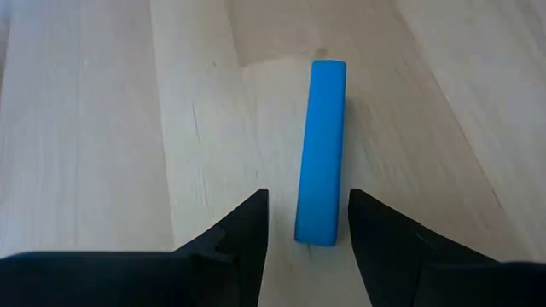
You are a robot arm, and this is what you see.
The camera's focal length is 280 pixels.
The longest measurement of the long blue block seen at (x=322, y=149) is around 7.5 centimetres.
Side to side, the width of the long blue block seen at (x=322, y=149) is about 1.5 centimetres.
